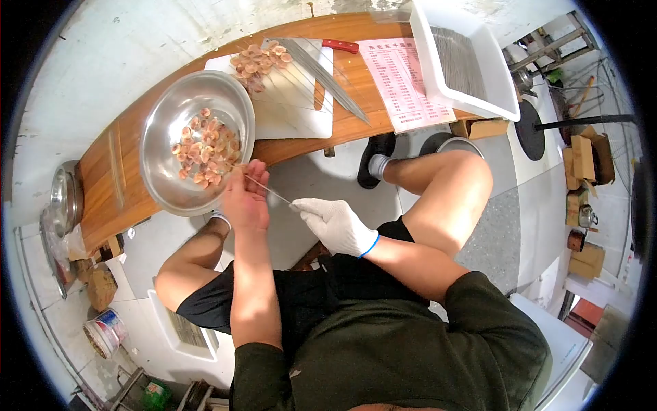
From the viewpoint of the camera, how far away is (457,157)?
35.8 cm

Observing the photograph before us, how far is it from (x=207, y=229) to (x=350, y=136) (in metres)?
0.470

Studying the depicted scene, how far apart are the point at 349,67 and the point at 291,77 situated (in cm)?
15.3

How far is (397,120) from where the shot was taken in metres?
0.477

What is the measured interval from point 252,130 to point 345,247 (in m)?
0.278

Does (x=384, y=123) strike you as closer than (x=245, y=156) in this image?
No

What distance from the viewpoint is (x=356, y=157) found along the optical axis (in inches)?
30.62

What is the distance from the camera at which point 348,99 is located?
0.462 meters

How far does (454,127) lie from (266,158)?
75.2 centimetres

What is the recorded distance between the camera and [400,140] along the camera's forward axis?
30.13 inches

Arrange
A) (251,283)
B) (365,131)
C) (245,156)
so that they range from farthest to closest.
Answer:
(365,131)
(245,156)
(251,283)

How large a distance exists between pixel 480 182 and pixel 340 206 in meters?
0.281

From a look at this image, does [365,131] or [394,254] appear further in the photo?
[365,131]

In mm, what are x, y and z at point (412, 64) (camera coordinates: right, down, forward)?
(240, -416, 459)

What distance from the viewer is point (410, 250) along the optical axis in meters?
0.338

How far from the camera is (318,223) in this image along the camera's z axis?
34.6cm

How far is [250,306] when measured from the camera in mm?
298

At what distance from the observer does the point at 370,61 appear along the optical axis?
0.456 metres

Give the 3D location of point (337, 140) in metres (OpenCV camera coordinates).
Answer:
(0.022, -0.164, 0.478)

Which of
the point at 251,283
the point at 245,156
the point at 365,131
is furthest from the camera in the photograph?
the point at 365,131

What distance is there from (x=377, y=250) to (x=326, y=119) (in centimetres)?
31.6

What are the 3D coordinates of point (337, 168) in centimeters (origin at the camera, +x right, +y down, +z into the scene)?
(3.3, -15.4, 77.7)

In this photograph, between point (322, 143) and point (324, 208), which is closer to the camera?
point (324, 208)
